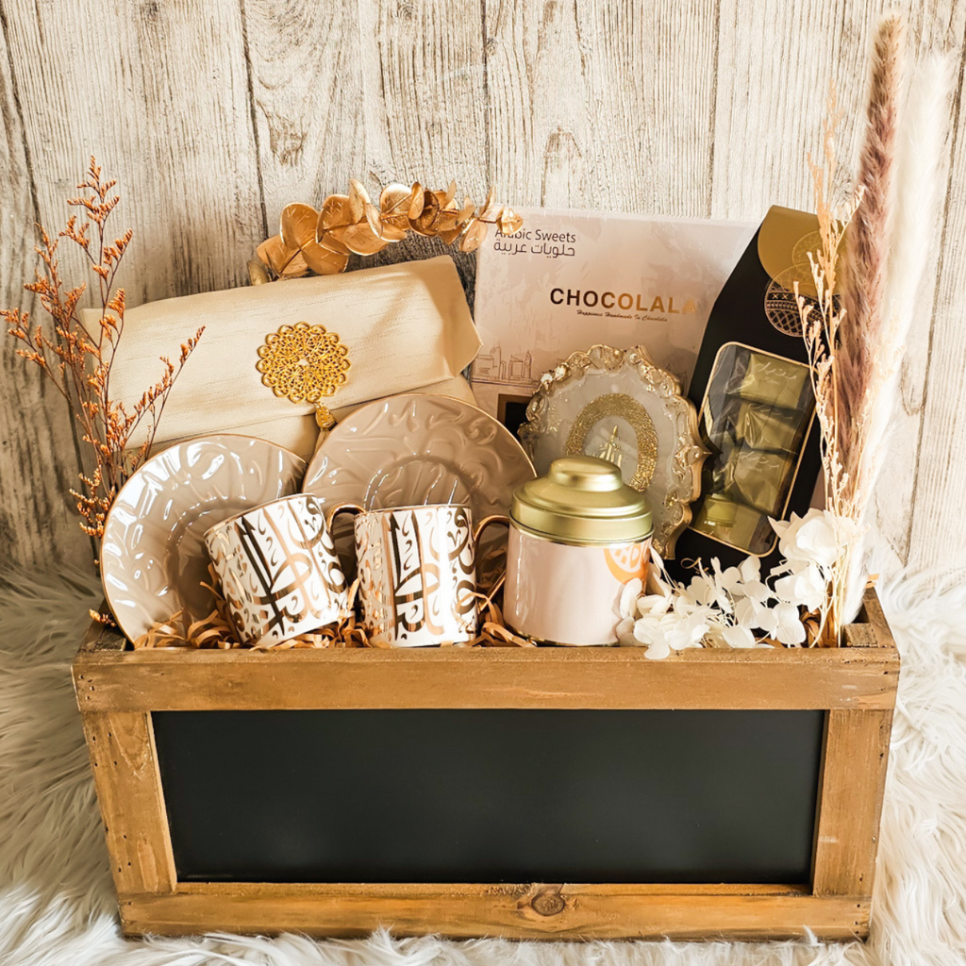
Straight-line distance, the chocolala sweets box at (594, 293) to the wooden crate at (496, 684): 25.4 centimeters.
The point at (713, 443) and the embossed beige plate at (418, 457) are 16.9 centimeters apart.
The distance separating the black gift box at (733, 383) and the point at (41, 500) is roughly 45.2 centimeters.
Measured point to point, the cream fabric pouch at (240, 322) and the gold leaf sprig at (372, 227) are 9.4 centimeters apart.
Seen from the camera, the wooden crate at (496, 684) lies at a depth of 67.0 centimeters.
The point at (57, 782) and the point at (830, 21) sit about 63.0 centimeters from each other.
The photo places the chocolala sweets box at (594, 293) at a depth of 79.5 centimeters.
The photo places the embossed beige plate at (418, 457) at a depth of 77.5 centimeters.
